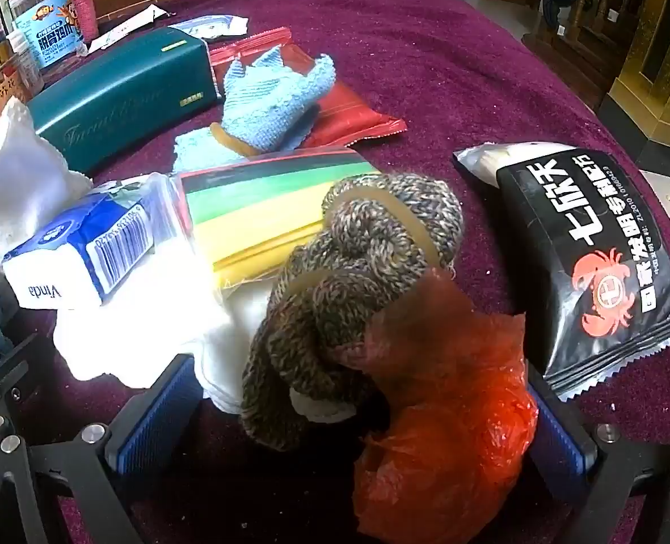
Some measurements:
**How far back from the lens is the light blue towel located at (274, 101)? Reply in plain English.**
Estimated at 12.3 cm.

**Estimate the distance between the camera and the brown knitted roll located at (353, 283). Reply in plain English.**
Estimated at 7.7 cm.

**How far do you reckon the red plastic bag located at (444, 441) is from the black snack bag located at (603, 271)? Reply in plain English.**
Estimated: 7.6 cm.

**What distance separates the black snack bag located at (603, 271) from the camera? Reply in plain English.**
Roughly 8.8 cm.

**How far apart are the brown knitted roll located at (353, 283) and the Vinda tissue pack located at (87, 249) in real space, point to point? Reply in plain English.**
Estimated: 8.0 cm.

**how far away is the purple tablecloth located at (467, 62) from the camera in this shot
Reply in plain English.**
I'd say 24.5 cm.

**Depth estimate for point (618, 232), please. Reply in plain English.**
Point (618, 232) sits about 8.9 cm away.

